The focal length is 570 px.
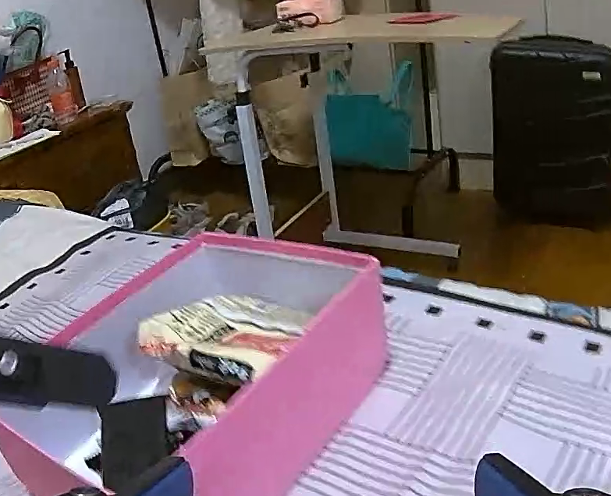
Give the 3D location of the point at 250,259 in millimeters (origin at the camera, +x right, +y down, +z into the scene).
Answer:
(-51, 10, 532)

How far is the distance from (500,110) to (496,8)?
323 millimetres

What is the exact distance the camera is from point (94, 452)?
450mm

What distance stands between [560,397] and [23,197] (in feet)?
3.735

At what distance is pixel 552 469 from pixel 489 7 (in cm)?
146.2

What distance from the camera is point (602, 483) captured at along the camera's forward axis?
0.333 metres

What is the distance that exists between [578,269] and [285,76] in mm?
939

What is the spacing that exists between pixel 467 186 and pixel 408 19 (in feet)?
2.648

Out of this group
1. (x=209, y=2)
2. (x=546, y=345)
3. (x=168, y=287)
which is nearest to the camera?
(x=546, y=345)

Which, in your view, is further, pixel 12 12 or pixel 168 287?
pixel 12 12

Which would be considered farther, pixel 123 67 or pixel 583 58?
pixel 123 67

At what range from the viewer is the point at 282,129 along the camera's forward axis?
5.448 feet

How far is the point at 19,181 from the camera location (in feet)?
3.981

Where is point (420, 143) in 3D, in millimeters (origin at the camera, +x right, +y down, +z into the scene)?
(337, -316, 1699)

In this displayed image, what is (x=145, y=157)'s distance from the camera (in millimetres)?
1975

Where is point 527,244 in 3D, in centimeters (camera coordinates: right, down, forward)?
(58.5, -2.1, 146.4)

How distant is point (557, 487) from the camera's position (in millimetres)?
338

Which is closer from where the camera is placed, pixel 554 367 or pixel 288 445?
pixel 288 445

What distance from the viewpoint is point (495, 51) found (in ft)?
4.596

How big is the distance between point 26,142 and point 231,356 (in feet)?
3.544

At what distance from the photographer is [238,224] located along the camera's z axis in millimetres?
1661

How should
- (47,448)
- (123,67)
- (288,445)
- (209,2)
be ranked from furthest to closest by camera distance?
1. (123,67)
2. (209,2)
3. (47,448)
4. (288,445)

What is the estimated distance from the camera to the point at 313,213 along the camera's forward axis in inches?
56.11
